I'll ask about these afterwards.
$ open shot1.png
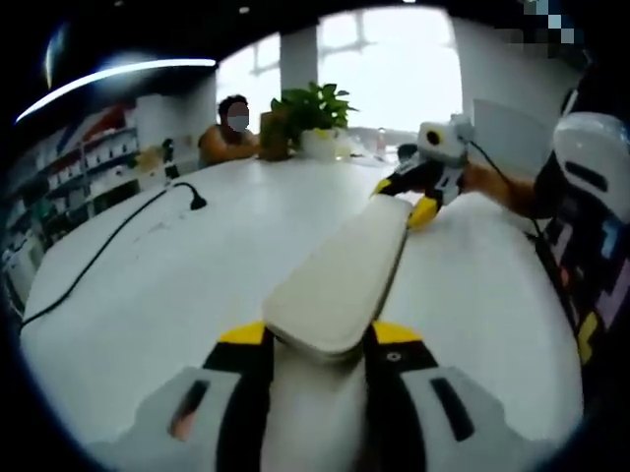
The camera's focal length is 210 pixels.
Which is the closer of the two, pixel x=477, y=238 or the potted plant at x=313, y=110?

pixel x=477, y=238

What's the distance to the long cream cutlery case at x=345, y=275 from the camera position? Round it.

The depth is 13 cm.

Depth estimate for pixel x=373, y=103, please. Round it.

I'd say 210 cm.

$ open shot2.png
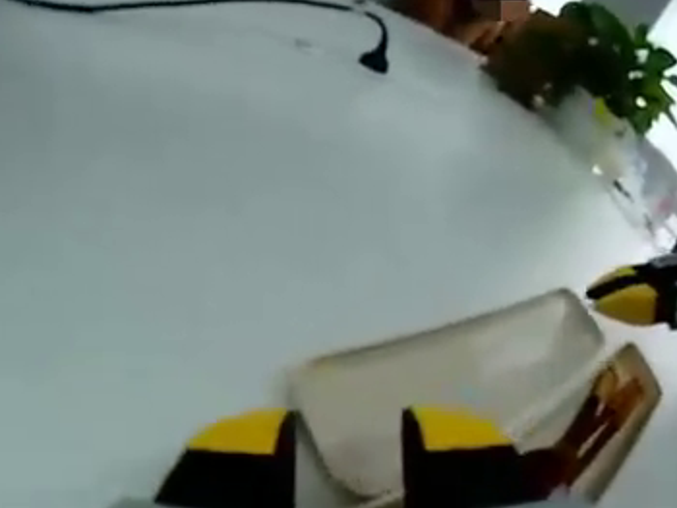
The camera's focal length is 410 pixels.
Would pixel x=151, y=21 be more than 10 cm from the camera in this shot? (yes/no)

yes

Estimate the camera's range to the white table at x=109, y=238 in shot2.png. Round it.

I'd estimate 14 cm.

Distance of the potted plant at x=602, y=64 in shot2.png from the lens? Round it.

Somewhere near 71 cm.

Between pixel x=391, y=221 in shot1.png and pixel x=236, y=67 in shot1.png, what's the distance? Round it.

I get 419 cm.

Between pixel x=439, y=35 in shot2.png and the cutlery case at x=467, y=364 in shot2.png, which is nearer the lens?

The cutlery case at x=467, y=364 in shot2.png, it seems.

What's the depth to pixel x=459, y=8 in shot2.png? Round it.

The depth is 111 cm.

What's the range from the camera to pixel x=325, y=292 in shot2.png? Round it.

Looks like 17 cm.

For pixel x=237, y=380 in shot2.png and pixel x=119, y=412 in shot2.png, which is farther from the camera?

Pixel x=237, y=380 in shot2.png is farther.

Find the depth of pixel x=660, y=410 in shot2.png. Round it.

Pixel x=660, y=410 in shot2.png sits about 23 cm away.

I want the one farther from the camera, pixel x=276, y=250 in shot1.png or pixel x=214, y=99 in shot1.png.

My answer is pixel x=214, y=99 in shot1.png.

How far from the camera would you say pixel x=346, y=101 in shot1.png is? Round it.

Roughly 80 cm.

